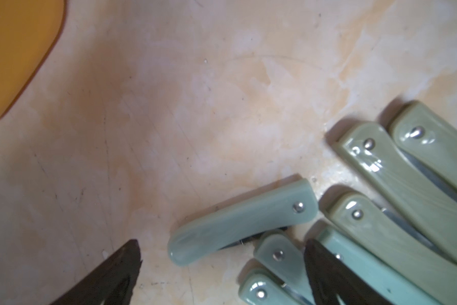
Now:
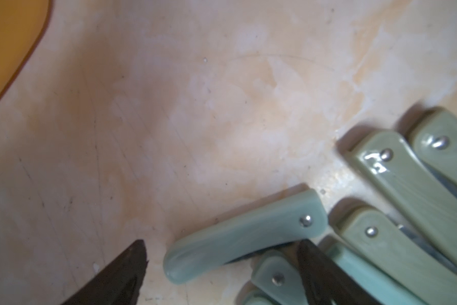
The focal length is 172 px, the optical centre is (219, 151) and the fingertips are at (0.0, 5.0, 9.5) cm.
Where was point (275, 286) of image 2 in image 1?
[275, 262]
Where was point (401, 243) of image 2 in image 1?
[384, 224]
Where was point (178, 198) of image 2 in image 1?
[181, 188]
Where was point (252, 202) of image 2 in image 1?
[249, 191]
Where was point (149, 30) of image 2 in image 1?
[154, 34]
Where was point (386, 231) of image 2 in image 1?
[370, 214]
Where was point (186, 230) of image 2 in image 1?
[189, 217]
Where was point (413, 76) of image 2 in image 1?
[393, 73]
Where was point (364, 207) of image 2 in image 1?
[351, 192]
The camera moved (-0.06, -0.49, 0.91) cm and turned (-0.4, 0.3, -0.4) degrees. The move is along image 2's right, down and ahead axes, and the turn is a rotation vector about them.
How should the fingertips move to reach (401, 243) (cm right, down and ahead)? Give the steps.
Match in image 1: (384, 224)
Lens distortion: small
With the camera's turn undone = (384, 224) rotated by (0.4, -0.3, 0.4) degrees = (381, 223)
Parallax in x = 381 - 401 = -20 px
Pixels from centre = 381 - 219 = 162 px
Depth = (focal length * move right - pixels from centre * move ahead) / parallax = (172 * (-0.06) - 162 * 0.91) / (-20) = (-10.32 - 147.42) / (-20) = -157.74 / (-20) = 7.9 cm
Right of the camera: about 8.5 cm
Down from the camera: about 4.0 cm
Offset = (right, down, depth) - fingertips = (8.5, 4.0, 7.9) - (0.0, 5.0, 9.5) = (8.5, -1.0, -1.6) cm
Between the fingers? no
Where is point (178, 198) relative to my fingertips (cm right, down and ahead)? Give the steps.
Match in image 1: (181, 188)
Lens distortion: small
With the camera's turn undone = (181, 188) rotated by (0.4, -0.3, 0.4) degrees = (180, 187)
Parallax in y = 187 - 198 = -11 px
Pixels from centre = 187 - 151 = 36 px
Depth = (focal length * move down - pixels from centre * move ahead) / parallax = (172 * (-0.49) - 36 * 0.91) / (-11) = (-84.28 - 32.76) / (-11) = -117.04 / (-11) = 10.6 cm
Right of the camera: about -2.5 cm
Down from the camera: about 2.7 cm
Offset = (right, down, depth) - fingertips = (-2.5, 2.7, 10.6) - (0.0, 5.0, 9.5) = (-2.5, -2.3, 1.1) cm
Between the fingers? no
